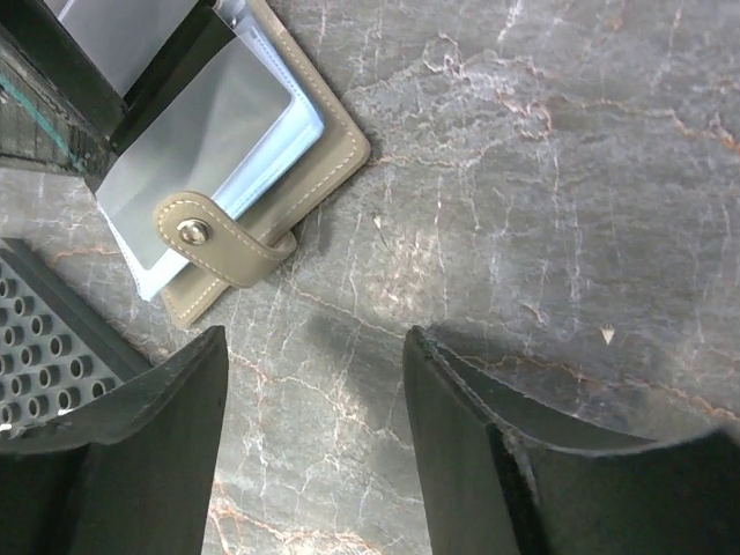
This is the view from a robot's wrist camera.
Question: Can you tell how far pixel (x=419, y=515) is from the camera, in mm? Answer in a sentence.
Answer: The estimated depth of pixel (x=419, y=515) from the camera is 156 millimeters.

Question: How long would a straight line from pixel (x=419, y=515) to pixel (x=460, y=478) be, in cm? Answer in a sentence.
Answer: Pixel (x=419, y=515) and pixel (x=460, y=478) sit about 7.5 centimeters from each other.

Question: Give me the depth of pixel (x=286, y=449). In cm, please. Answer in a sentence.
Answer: From the lens, pixel (x=286, y=449) is about 17.6 centimeters away.

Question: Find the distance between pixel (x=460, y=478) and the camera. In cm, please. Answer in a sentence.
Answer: Pixel (x=460, y=478) has a depth from the camera of 9.1 centimeters.

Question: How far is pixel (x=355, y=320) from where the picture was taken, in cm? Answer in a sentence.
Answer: The range from the camera to pixel (x=355, y=320) is 16.5 centimeters.

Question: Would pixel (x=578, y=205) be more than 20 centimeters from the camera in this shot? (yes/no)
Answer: No.

